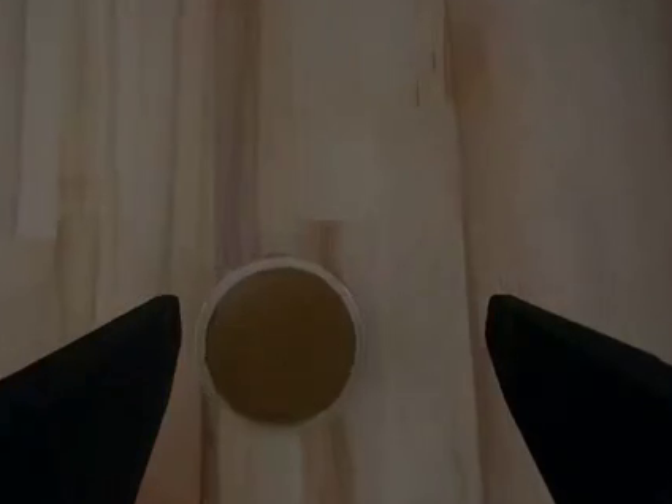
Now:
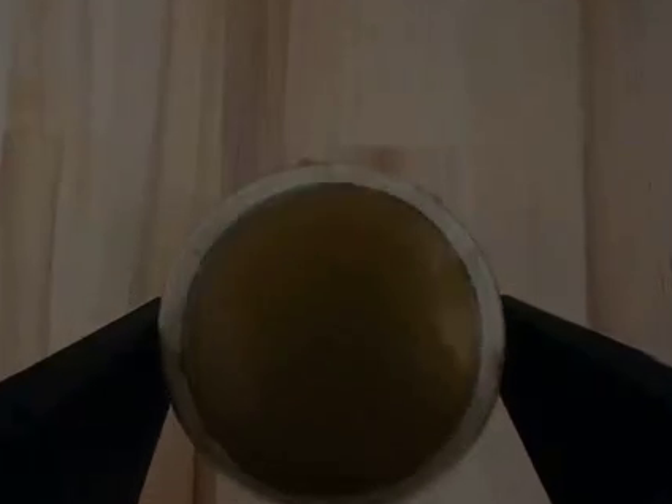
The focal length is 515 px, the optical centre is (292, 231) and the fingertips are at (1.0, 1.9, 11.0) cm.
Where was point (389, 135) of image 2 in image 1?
[330, 208]
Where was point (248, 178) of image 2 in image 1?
[233, 245]
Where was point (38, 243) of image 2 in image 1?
[85, 293]
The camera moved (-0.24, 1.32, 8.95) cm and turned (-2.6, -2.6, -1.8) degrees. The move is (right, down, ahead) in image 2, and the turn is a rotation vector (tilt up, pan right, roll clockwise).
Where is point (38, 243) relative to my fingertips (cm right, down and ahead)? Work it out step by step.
Same point in image 1: (85, 293)
Lens distortion: small
Without the rotation = (85, 293) rotated by (2.6, 2.6, 1.8) degrees = (111, 263)
Parallax in x = 111 - 38 = 73 px
Pixels from centre = 111 - 292 = -181 px
Depth = (focal length * move right - pixels from centre * move ahead) / parallax = (515 * (-0.24) - (-181) * 8.95) / 73 = (-123.6 - (-1619.95)) / 73 = 1496.35 / 73 = 20.5 cm
Right of the camera = (x - centre x) * depth / focal length = (38 - 292) * 20.5 / 515 = -10.1 cm
Down from the camera = (y - centre y) * depth / focal length = (243 - 231) * 20.5 / 515 = 0.5 cm
Offset = (right, down, depth) - fingertips = (-10.1, 0.5, 20.5) - (1.0, 1.9, 11.0) = (-11.1, -1.4, 9.5) cm
Is that point where the fingertips would close? no
